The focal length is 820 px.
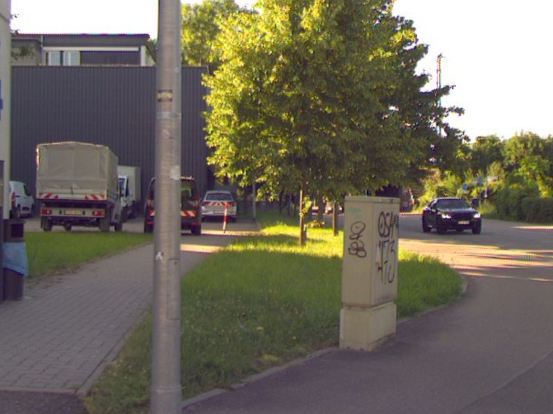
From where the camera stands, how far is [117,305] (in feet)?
29.9

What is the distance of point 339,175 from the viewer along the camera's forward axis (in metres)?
18.8

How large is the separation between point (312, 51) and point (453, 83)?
8762mm

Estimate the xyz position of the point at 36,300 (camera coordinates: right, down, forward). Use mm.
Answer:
(-2800, 1041, 9409)

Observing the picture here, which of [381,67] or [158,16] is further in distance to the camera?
[381,67]

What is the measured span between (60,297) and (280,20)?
9.62m

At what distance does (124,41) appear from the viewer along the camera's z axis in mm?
71851

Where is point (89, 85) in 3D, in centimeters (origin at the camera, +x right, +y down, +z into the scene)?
(-1000, -626, 4303)

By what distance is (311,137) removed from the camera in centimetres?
1831

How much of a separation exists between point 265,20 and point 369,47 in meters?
3.23

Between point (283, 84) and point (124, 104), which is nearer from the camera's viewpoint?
point (283, 84)

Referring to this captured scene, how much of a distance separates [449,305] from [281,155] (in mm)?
8576

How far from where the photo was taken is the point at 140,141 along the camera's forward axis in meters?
43.2

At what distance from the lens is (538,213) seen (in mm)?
55377

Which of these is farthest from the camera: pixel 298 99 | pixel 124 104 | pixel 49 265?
pixel 124 104

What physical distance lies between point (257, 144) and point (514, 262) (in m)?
6.15

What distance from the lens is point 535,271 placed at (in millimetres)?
15841

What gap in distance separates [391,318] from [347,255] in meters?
0.81

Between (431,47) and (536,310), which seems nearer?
(536,310)

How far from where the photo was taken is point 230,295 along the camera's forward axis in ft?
33.3

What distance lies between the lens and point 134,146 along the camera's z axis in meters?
43.2

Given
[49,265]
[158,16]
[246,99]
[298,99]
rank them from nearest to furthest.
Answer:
[158,16]
[49,265]
[298,99]
[246,99]

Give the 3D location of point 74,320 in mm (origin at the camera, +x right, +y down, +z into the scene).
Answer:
(-1988, 1073, 7949)
